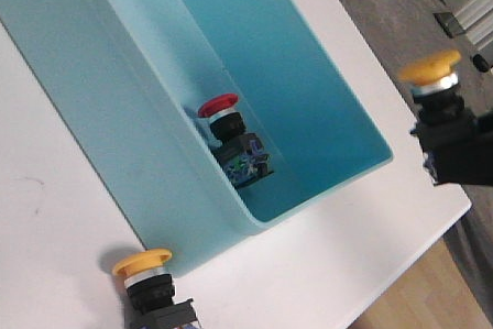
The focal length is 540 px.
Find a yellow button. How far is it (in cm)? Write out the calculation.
Pixel: (422, 73)
Endpoints: (403, 81), (460, 57)
Size in pixels = √((460 - 403)² + (81 - 57)²) = 62 px
Physical size ≈ 3.7 cm
Distance = focal length · physical size / size in pixels = 540 · 3.7 / 62 = 32.2 cm
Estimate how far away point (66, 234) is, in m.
0.343
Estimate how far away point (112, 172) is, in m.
0.366
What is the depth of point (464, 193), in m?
0.852
